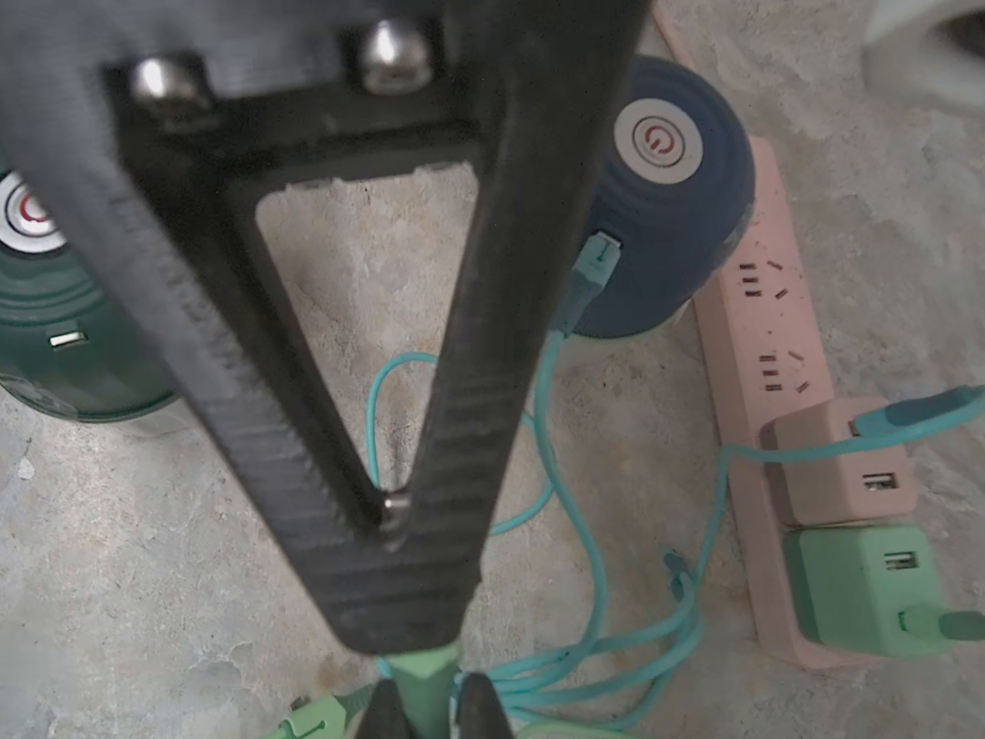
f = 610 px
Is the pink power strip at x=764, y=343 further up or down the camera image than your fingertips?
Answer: Up.
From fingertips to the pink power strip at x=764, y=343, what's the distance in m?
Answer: ~0.249 meters.
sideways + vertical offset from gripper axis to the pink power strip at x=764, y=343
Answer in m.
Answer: Right: 0.153 meters and down: 0.034 meters.
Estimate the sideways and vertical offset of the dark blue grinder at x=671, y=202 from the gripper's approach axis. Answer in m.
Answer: Right: 0.076 meters and up: 0.041 meters.
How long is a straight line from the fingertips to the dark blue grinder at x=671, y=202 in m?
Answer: ~0.159 meters.
